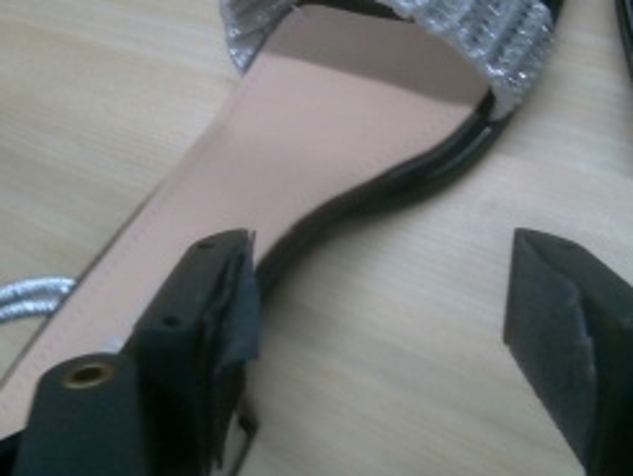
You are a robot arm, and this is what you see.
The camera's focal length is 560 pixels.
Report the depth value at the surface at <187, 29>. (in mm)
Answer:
Estimated at 219 millimeters.
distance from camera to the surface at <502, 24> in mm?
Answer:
It's about 153 millimeters away.
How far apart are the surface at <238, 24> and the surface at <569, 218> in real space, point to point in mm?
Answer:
The distance is about 125 millimeters.
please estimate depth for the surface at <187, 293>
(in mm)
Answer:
Close to 79 millimeters.
